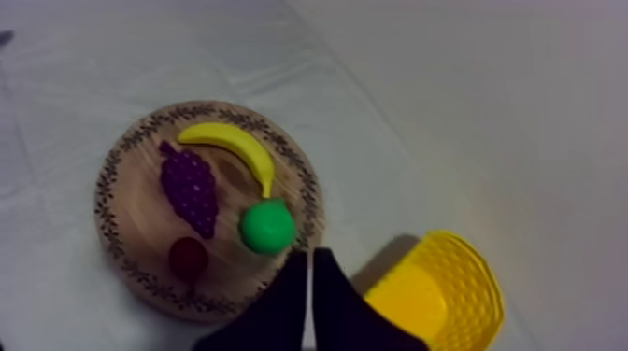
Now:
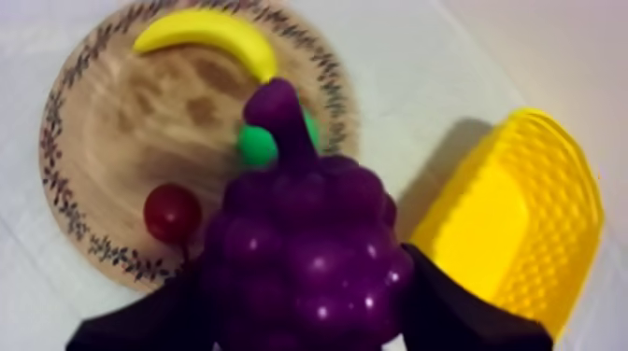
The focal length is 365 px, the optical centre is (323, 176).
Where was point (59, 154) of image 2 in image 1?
[111, 196]
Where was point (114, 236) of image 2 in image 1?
[142, 263]
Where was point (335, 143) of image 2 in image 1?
[304, 236]
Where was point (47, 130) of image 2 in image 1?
[104, 176]
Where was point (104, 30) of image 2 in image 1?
[156, 118]
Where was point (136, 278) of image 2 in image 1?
[153, 295]
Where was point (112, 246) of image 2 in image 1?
[139, 269]
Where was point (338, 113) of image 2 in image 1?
[311, 216]
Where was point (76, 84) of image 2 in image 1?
[131, 150]
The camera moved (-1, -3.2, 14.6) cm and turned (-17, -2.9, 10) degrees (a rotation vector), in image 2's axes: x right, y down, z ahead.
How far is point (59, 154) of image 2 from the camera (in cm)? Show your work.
Match in image 1: (111, 196)
Lens distortion: too large to triangulate
Estimated depth ≈ 27.0 cm
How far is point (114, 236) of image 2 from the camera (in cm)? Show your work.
Match in image 1: (142, 263)
Lens distortion: too large to triangulate
Estimated depth ≈ 27.0 cm
